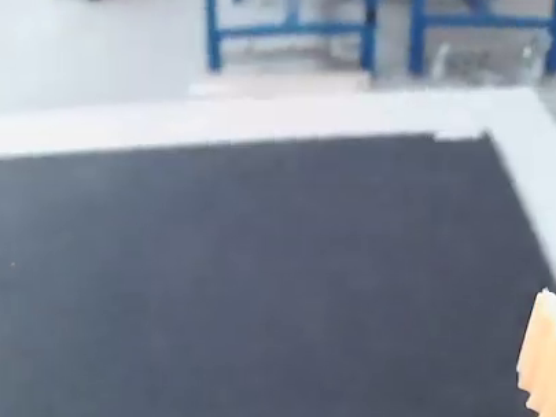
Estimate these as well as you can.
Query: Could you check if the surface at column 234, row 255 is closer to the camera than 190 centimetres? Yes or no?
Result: yes
